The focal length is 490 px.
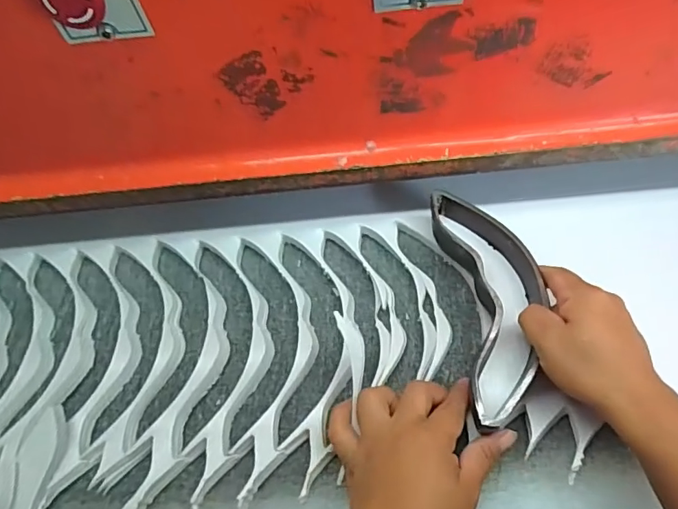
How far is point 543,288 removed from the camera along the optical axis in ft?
1.252

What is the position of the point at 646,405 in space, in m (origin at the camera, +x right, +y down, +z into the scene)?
(0.194, 0.095, 0.293)

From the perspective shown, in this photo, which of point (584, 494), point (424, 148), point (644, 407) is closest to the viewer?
point (644, 407)

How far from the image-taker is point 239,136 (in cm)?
41.9

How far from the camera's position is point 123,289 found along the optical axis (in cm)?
49.3

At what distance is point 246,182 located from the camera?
447mm

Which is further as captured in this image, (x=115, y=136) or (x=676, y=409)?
(x=115, y=136)

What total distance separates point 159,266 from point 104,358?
0.097 meters

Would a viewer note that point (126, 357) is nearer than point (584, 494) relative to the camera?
No

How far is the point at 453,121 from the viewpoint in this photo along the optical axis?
0.410 meters

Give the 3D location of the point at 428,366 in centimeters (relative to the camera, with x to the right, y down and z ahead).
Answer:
(7.6, 9.4, 40.6)

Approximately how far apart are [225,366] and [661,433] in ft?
1.093

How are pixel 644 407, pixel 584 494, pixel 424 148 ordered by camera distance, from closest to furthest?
pixel 644 407, pixel 584 494, pixel 424 148

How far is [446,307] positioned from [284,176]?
18.8 cm

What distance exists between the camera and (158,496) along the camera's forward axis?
1.285ft

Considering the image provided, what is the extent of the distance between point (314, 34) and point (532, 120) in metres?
0.197

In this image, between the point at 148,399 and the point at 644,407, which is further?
the point at 148,399

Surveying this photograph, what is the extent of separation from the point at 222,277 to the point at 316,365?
0.135 meters

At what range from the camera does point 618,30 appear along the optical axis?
0.343 meters

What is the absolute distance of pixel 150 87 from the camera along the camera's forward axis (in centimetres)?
38.6

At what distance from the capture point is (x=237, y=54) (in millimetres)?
360

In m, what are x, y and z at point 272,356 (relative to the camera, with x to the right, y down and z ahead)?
(-0.058, 0.090, 0.437)

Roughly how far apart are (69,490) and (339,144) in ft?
1.153
